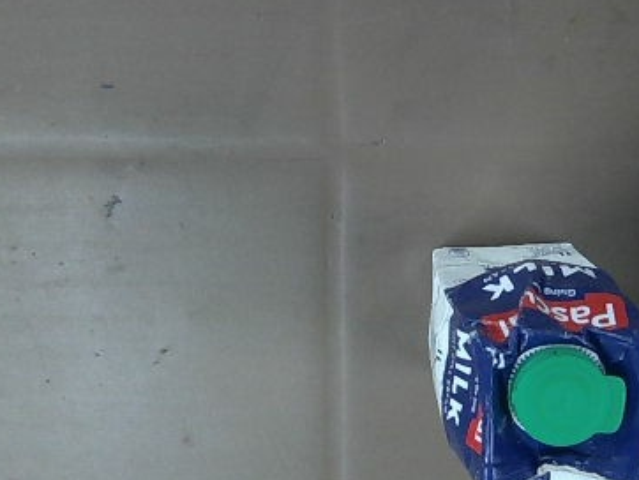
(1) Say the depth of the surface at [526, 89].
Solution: Roughly 419 millimetres.
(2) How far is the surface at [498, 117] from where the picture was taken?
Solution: Roughly 422 millimetres.
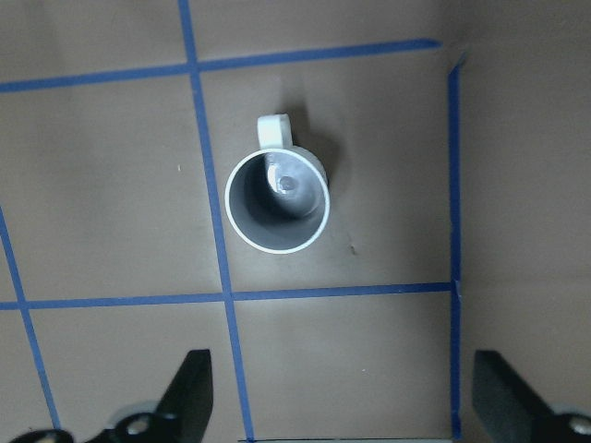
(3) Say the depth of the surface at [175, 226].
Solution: Roughly 442 millimetres.
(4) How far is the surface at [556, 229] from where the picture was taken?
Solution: Roughly 416 millimetres.
